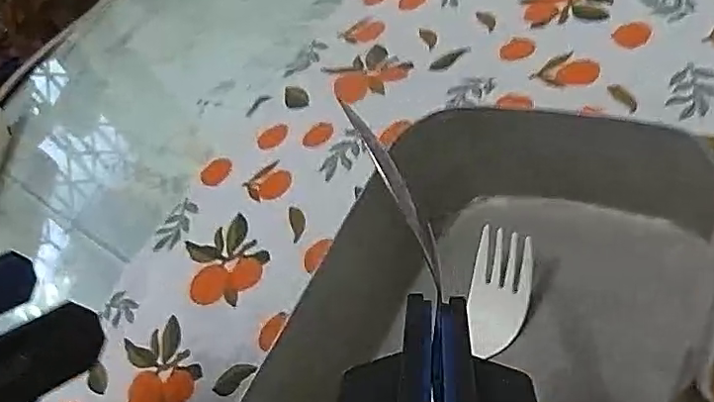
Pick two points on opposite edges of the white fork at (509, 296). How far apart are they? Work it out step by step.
Real span: about 2.4 cm
Endpoints: (469, 288), (531, 301)
Apparent span = sqrt((531 - 469)^2 + (301 - 288)^2) = 63 px
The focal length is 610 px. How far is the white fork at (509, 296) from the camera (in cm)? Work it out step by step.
Depth = focal length * real span / apparent span = 610 * 2.4 / 63 = 23.2 cm
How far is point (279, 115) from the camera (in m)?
0.371
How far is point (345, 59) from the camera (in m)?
0.384
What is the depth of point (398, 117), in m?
0.326
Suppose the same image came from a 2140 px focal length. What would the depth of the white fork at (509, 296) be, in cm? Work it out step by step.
Depth = focal length * real span / apparent span = 2140 * 2.4 / 63 = 81.5 cm
